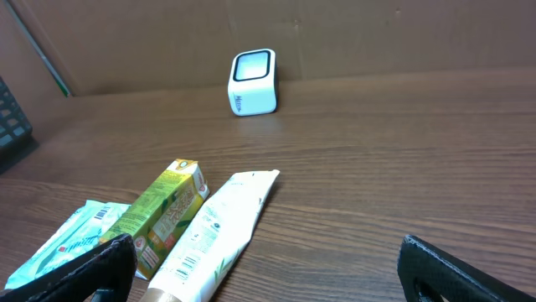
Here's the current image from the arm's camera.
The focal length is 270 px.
closest to end effector among the tube and the teal packet ... The tube
